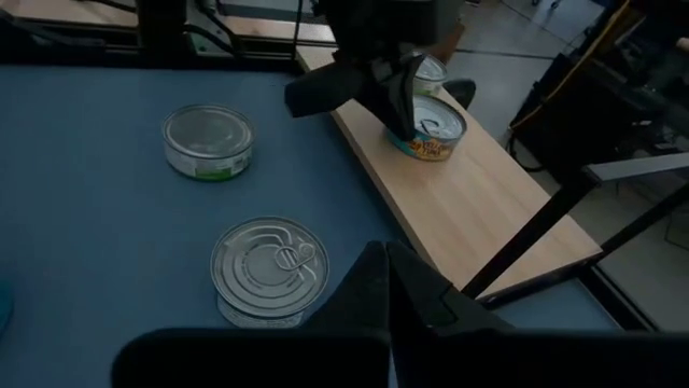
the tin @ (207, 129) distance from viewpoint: 339 millimeters.
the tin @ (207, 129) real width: 77 millimeters.
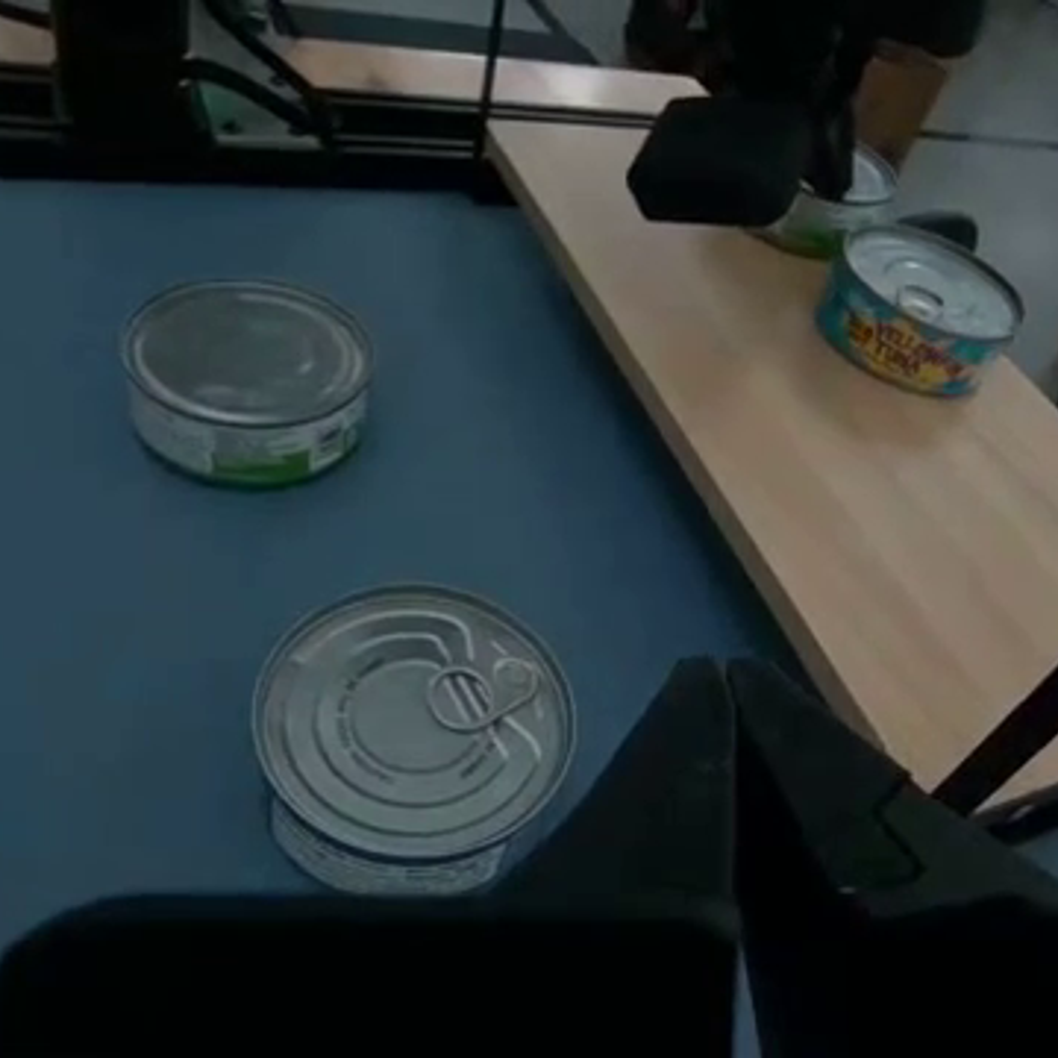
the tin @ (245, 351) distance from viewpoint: 338 millimeters.
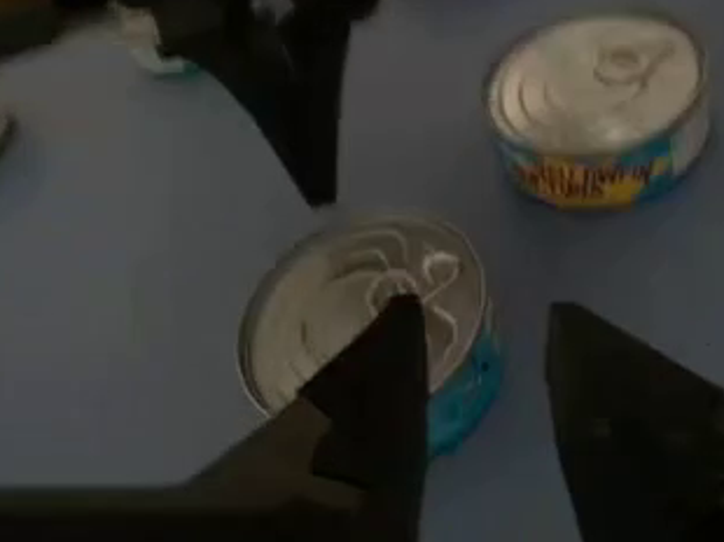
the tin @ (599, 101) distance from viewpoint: 278 millimeters.
